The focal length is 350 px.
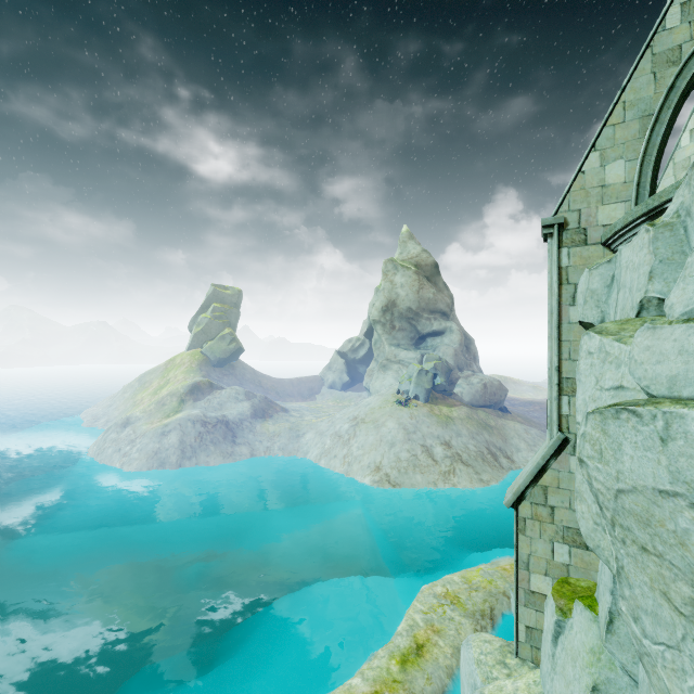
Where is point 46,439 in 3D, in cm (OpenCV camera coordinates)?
(-4883, 1505, 5631)

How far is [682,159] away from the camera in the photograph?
35.7 ft

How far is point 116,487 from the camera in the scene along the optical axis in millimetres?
34094

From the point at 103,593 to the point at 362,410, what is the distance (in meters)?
28.0

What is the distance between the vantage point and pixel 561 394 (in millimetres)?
7734

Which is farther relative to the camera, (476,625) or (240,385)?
(240,385)

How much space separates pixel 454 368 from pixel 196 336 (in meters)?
48.3

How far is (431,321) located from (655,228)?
49.7 metres

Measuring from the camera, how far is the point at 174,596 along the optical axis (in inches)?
958

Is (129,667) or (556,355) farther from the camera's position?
(129,667)

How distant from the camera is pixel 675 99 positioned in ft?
22.2

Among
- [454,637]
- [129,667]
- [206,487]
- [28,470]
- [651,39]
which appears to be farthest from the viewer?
[28,470]

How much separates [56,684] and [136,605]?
5088mm

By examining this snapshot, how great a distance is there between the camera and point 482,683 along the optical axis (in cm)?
764

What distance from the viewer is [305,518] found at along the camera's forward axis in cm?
3070

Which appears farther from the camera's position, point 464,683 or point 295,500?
point 295,500

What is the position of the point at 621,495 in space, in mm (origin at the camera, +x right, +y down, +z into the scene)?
(1707, 919, 2154)

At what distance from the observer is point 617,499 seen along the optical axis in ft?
7.24

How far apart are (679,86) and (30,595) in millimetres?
42295

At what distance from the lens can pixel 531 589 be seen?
8.00m

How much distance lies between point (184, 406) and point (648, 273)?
162ft

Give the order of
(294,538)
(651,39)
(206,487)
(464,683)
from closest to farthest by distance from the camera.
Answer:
(651,39) → (464,683) → (294,538) → (206,487)

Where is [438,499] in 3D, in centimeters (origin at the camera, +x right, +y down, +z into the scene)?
(819, 1362, 3102)
